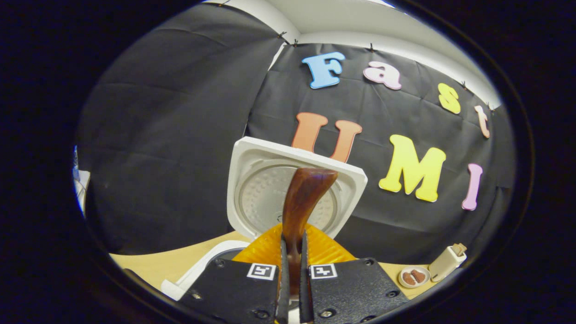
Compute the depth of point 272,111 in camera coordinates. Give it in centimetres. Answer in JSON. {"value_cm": 73.4}
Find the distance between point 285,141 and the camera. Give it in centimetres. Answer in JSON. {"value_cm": 70.7}
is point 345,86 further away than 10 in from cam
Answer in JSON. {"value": true}
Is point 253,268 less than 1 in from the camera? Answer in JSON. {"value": false}
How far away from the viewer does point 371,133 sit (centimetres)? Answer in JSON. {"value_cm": 58.5}
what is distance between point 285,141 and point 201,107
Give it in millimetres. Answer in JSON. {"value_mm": 440}
